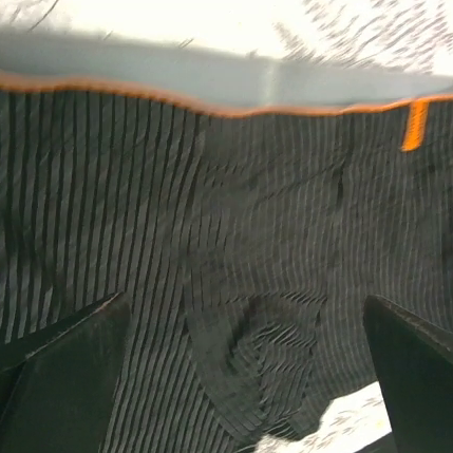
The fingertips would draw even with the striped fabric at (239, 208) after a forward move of 0.078 m.
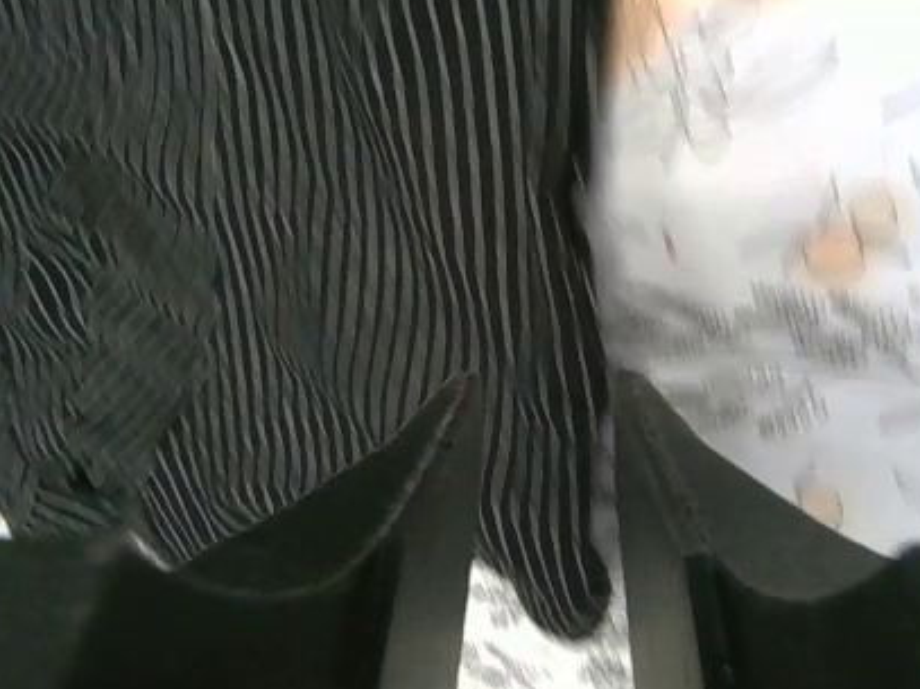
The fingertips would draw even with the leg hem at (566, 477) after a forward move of 0.020 m.
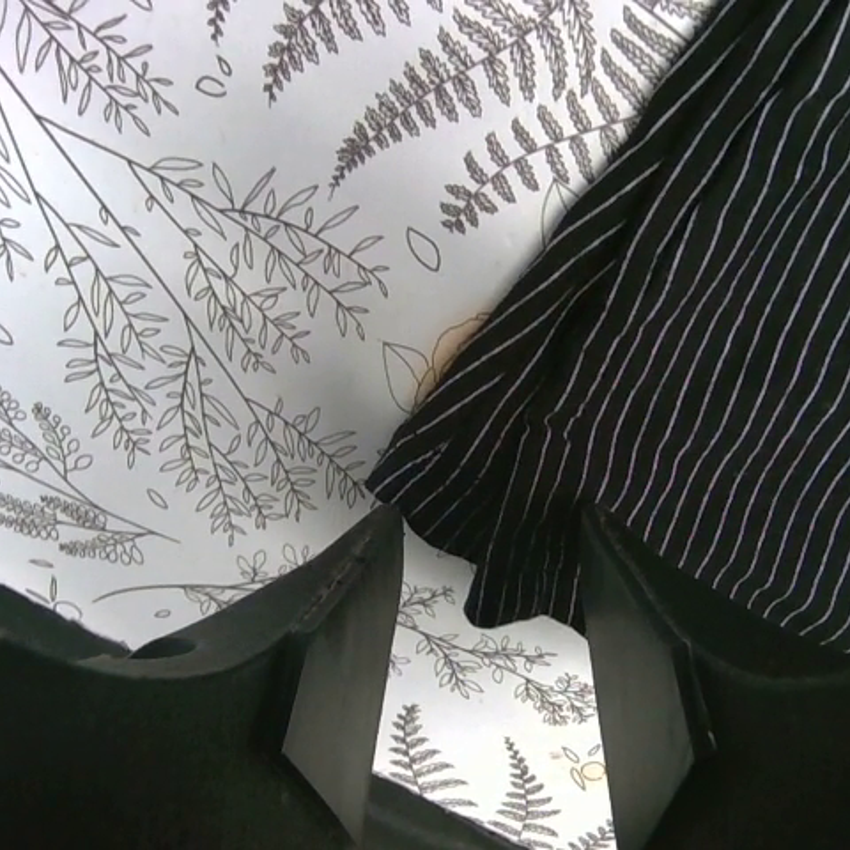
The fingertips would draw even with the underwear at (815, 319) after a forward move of 0.020 m.
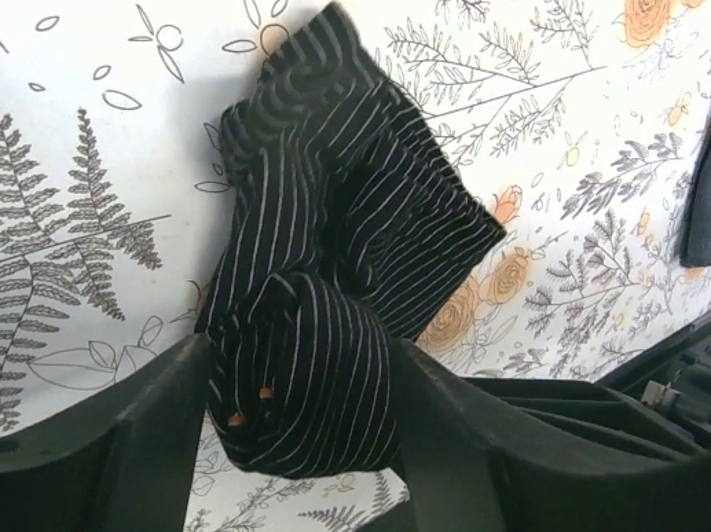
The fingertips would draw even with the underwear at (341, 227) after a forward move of 0.047 m.
